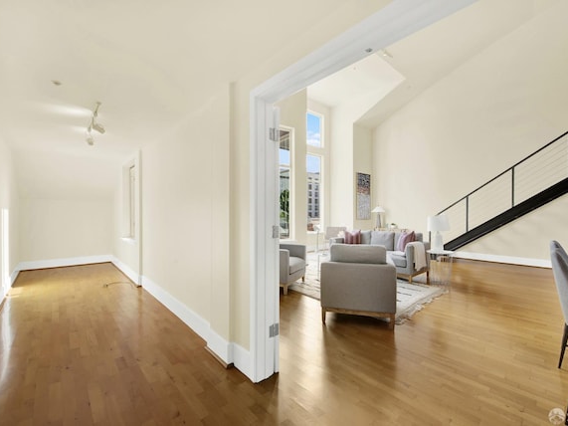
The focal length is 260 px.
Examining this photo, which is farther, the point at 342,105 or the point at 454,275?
the point at 342,105

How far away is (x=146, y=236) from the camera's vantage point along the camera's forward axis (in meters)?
4.23

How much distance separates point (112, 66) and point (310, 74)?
1528 millimetres

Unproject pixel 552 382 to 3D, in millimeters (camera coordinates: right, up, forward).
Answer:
(1881, -1186, 1734)

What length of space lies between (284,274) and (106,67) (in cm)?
301

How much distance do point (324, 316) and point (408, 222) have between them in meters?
5.83

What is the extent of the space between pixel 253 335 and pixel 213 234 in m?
0.96

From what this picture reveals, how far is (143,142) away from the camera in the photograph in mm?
4102

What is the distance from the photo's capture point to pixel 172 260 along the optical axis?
3401 millimetres

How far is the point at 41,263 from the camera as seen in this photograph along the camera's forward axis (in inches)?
231

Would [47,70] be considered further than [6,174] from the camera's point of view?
No

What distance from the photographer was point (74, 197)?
6.16m

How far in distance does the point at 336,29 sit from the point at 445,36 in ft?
19.1

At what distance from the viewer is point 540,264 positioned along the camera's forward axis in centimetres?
523

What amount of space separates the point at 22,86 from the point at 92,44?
1168 millimetres

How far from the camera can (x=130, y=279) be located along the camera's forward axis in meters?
4.94

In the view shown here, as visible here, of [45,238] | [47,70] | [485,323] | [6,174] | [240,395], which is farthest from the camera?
[45,238]

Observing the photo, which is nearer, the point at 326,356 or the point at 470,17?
the point at 326,356

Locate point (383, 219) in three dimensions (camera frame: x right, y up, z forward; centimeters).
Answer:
(324, -21, 832)

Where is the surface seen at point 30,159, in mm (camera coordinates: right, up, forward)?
(-4402, 928, 4821)

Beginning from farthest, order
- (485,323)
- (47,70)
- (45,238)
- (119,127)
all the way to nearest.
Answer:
(45,238)
(119,127)
(485,323)
(47,70)

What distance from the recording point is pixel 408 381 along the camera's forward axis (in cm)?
182

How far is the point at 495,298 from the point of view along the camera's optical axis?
11.4 ft
